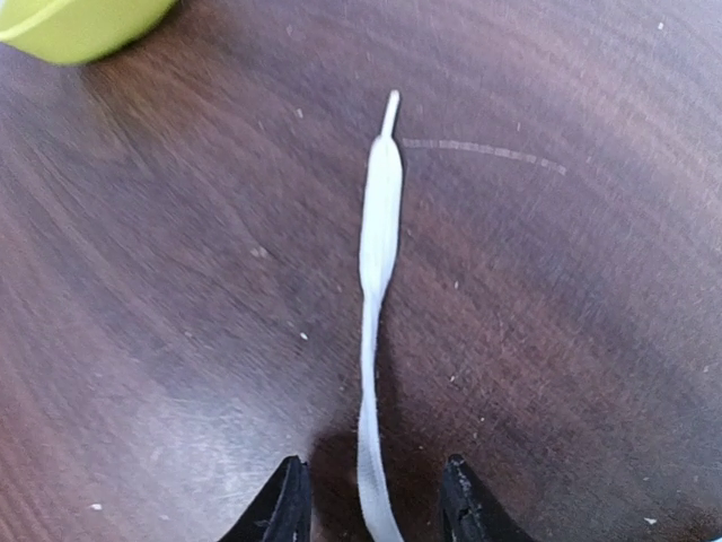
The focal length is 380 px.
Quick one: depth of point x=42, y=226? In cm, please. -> 12.2cm
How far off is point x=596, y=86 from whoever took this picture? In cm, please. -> 12.1cm
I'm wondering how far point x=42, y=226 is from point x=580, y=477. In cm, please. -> 22.2cm
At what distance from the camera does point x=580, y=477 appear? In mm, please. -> 93mm
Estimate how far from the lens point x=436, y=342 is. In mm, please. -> 105mm
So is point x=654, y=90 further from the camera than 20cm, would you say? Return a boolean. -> False
